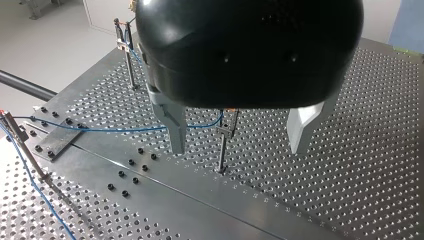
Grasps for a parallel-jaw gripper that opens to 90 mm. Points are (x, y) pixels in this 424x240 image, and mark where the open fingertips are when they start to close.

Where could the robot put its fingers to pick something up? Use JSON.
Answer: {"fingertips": [[109, 30], [138, 38]]}

